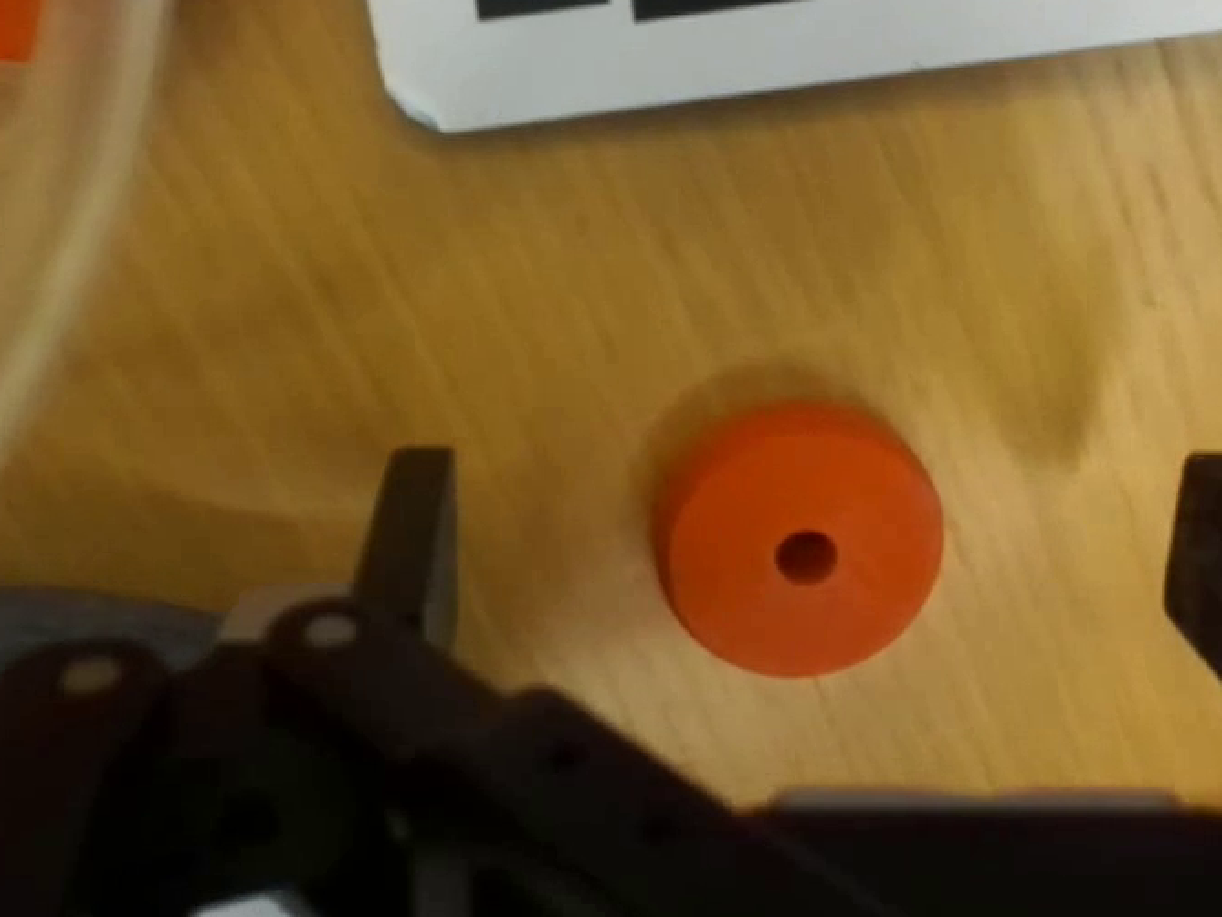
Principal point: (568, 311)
Question: Where is the orange disc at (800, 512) located with respect to the camera? Answer as x, y, z in mm, with axes x right, y up, z forward.
Answer: [30, -25, 171]

